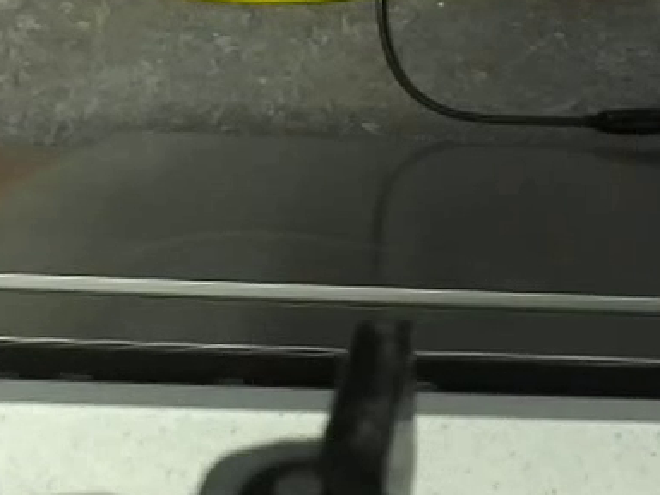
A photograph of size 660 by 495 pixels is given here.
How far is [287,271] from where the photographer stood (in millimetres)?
698

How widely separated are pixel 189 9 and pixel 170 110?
0.110m

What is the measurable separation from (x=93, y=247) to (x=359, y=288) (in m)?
0.177

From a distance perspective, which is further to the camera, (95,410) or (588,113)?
(588,113)

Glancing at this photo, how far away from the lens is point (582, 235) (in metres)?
0.818

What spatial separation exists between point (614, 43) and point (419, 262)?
2.325 ft

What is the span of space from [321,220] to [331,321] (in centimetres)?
27.0

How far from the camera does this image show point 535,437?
0.501m

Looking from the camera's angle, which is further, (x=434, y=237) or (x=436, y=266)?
(x=434, y=237)

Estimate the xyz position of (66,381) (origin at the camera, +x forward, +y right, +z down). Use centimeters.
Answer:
(56.5, -11.1, 5.7)

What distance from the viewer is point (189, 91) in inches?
54.08

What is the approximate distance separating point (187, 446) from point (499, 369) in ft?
0.439

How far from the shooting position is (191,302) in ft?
2.056

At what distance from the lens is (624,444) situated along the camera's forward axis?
499 millimetres

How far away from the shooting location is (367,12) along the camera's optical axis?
133.7 centimetres

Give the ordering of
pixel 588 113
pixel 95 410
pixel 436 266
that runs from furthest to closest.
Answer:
1. pixel 588 113
2. pixel 436 266
3. pixel 95 410

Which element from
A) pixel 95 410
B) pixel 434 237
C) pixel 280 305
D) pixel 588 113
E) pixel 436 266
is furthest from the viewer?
pixel 588 113

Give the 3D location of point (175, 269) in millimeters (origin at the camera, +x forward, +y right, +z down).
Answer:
(704, -82, 12)

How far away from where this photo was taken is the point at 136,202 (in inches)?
36.19

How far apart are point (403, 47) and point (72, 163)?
1.387ft

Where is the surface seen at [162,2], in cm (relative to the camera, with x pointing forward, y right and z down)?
(135.4, -17.3, -25.9)

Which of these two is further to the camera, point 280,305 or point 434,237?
point 434,237

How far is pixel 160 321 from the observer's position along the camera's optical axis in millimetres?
592
